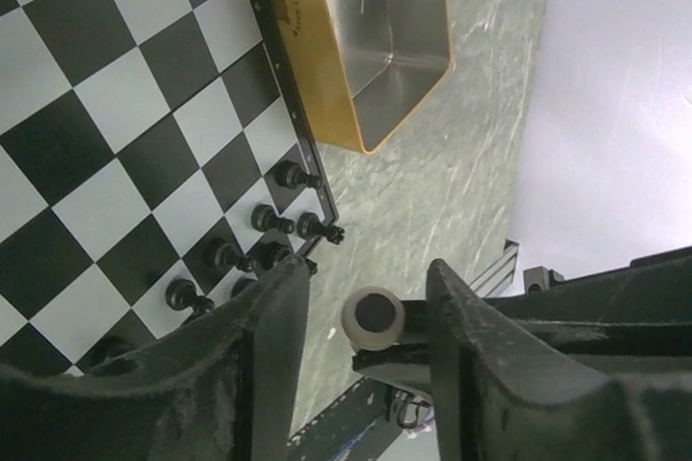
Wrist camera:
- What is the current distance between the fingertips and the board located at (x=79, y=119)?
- The straight-line distance between the gripper tips and the board is 13.2 centimeters.
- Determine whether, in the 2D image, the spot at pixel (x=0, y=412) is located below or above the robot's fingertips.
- In the 2D image, the spot at pixel (x=0, y=412) is below the robot's fingertips.
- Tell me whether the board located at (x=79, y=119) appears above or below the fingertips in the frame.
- The board located at (x=79, y=119) appears above the fingertips in the frame.
